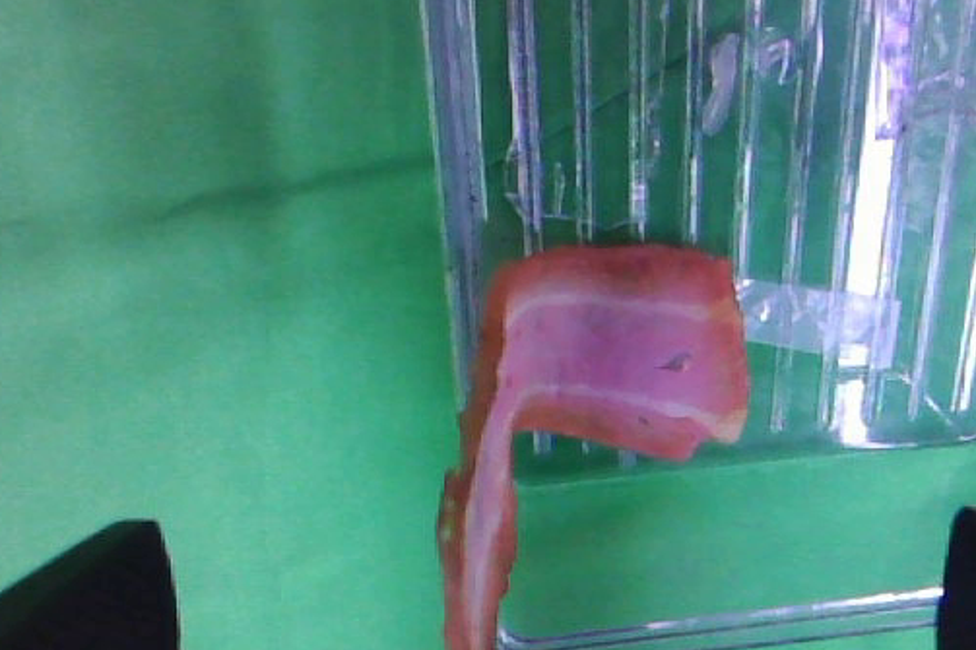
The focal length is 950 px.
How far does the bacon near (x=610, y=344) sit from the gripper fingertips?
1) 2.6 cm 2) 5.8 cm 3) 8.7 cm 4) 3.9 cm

3)

